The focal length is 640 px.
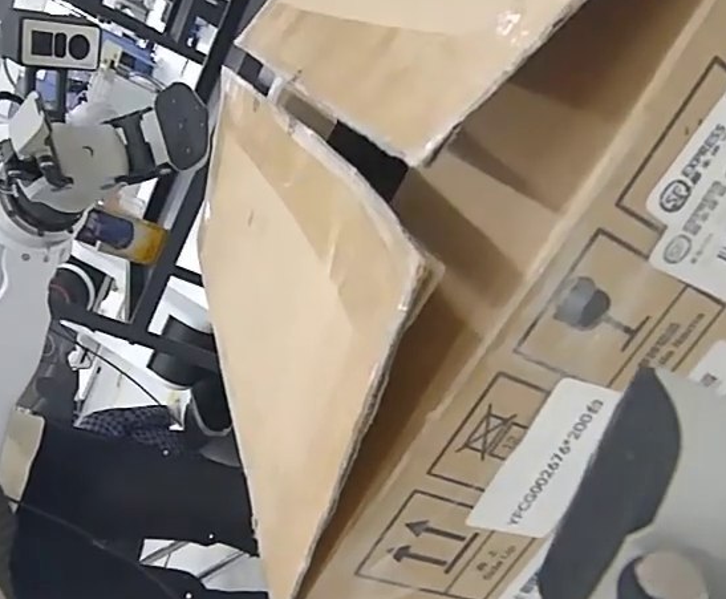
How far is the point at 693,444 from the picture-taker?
8.1cm

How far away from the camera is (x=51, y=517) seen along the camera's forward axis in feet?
2.855

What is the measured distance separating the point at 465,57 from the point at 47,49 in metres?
0.419

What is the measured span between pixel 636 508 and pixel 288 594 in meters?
0.124

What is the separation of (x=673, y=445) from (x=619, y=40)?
0.338 feet

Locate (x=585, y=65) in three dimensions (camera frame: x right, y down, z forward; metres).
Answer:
(0.052, -0.053, 0.156)

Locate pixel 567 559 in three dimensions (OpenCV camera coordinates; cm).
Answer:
(2.8, 3.7, 8.7)

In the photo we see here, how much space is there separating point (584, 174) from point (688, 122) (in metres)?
0.024

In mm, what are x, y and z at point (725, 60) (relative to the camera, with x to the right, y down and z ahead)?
(76, -49, 140)

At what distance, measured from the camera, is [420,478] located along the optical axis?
0.169m

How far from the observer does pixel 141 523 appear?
0.960 meters

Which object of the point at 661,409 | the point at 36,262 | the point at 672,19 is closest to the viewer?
the point at 661,409

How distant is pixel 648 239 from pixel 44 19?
1.520 ft

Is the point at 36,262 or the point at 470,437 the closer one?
the point at 470,437

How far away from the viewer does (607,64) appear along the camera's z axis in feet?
0.492

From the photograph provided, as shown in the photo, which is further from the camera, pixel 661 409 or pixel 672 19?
pixel 672 19

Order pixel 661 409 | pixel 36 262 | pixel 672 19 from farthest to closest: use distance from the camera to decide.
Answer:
pixel 36 262 > pixel 672 19 > pixel 661 409

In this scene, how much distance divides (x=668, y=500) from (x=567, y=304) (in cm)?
8.3

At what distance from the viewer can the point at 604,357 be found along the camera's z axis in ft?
0.548

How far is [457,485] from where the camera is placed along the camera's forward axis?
0.174m

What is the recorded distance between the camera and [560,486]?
18.6 centimetres

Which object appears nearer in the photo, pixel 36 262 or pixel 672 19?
pixel 672 19

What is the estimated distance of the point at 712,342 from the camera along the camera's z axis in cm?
17.5
